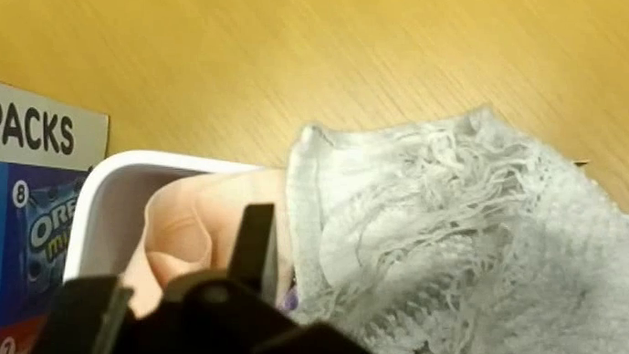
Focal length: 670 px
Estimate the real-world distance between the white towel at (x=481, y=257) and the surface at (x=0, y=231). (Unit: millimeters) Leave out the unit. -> 228
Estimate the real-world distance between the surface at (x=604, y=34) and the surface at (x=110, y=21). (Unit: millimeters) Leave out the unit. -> 330
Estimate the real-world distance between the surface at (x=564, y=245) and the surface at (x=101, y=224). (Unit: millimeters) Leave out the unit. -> 197
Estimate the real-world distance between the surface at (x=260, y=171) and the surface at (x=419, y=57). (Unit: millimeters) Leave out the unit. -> 195
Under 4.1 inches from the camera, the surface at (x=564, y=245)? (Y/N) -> N
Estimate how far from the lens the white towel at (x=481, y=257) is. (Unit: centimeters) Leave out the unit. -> 25.9
